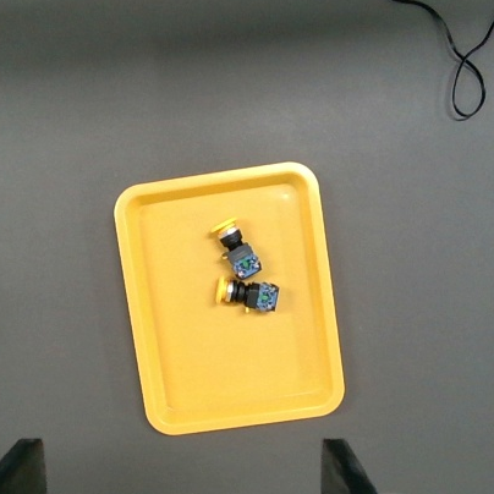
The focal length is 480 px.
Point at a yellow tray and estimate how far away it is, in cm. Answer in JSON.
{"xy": [219, 366], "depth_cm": 65.4}
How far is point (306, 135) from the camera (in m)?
0.623
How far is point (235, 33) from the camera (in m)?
0.615
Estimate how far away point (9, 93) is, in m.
0.636
